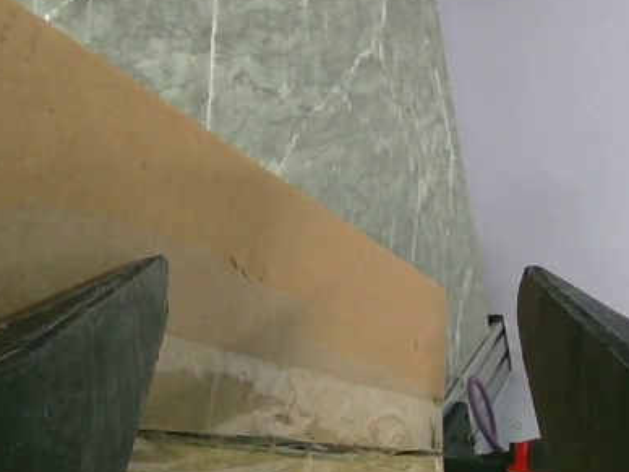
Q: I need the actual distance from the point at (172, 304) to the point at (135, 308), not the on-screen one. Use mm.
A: 27 millimeters.
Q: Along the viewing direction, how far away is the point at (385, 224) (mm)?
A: 517 millimeters.
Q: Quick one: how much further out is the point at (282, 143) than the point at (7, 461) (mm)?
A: 307 millimeters.
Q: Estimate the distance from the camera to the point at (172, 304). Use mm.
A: 161 millimeters.
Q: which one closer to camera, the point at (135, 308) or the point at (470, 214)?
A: The point at (135, 308).
